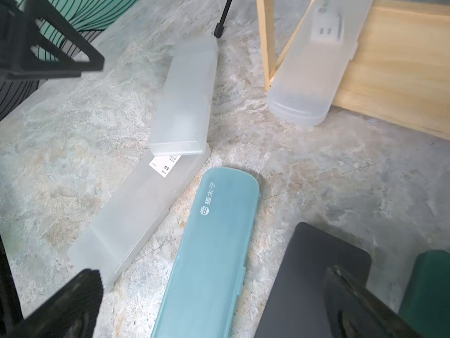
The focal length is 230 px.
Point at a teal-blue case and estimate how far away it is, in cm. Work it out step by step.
Pixel: (205, 284)
Edges: (175, 259), (244, 277)
Span in the image = sqrt((244 - 175)^2 + (277 - 259)^2) = 71 px
True span: about 7.6 cm
Depth = focal length * true span / span in the image = 230 * 7.6 / 71 = 24.6 cm
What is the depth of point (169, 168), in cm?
30.8
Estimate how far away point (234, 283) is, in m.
0.233
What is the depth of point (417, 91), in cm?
26.1
